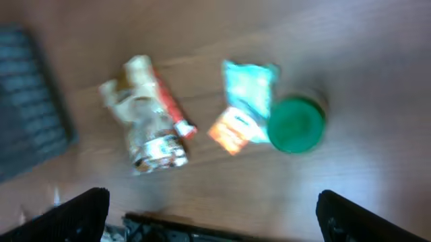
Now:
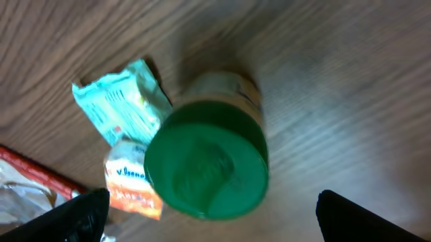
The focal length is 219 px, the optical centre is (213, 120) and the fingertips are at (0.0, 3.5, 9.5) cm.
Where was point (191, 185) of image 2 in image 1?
[283, 129]
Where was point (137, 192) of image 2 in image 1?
[235, 131]
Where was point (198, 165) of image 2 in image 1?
[293, 121]
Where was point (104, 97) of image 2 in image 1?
[246, 75]
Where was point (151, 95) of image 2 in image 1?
[273, 86]
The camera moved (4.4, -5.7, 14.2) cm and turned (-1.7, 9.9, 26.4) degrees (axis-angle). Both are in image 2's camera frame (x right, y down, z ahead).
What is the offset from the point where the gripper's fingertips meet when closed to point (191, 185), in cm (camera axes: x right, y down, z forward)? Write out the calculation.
Match in image 1: (283, 129)
Lens distortion: small
Corrected for the turn = (283, 129) rotated by (1.7, -9.9, -26.4) degrees = (240, 100)
Shift in y = 100 - 185 = -85 px
Pixels from centre = 100 - 120 = -20 px
Depth = (focal length * move down - pixels from centre * move ahead) / shift = (219 * (-5.7) - (-20) * 14.2) / (-85) = (-1248.3 - (-284)) / (-85) = -964.3 / (-85) = 11.3 cm
Right of the camera = (x - centre x) * depth / focal length = (191 - 213) * 11.3 / 219 = -1.1 cm
Down from the camera = (y - centre y) * depth / focal length = (185 - 120) * 11.3 / 219 = 3.4 cm
From the fingertips = (right, down, depth) - fingertips = (-1.1, 3.4, 11.3) - (0.0, 3.5, 9.5) = (-1.1, -0.1, 1.8) cm
Between the fingers? no
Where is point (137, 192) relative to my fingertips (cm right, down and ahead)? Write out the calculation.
Match in image 1: (235, 131)
Lens distortion: small
Corrected for the turn = (235, 131) rotated by (1.7, -9.9, -26.4) degrees = (199, 122)
Shift in y = 122 - 192 = -70 px
Pixels from centre = 122 - 120 = 2 px
Depth = (focal length * move down - pixels from centre * move ahead) / shift = (219 * (-5.7) - 2 * 14.2) / (-70) = (-1248.3 - 28.4) / (-70) = -1276.7 / (-70) = 18.2 cm
Right of the camera = (x - centre x) * depth / focal length = (137 - 213) * 18.2 / 219 = -6.3 cm
Down from the camera = (y - centre y) * depth / focal length = (192 - 120) * 18.2 / 219 = 6.0 cm
From the fingertips = (right, down, depth) - fingertips = (-6.3, 6.0, 18.2) - (0.0, 3.5, 9.5) = (-6.3, 2.5, 8.7) cm
Between the fingers? no
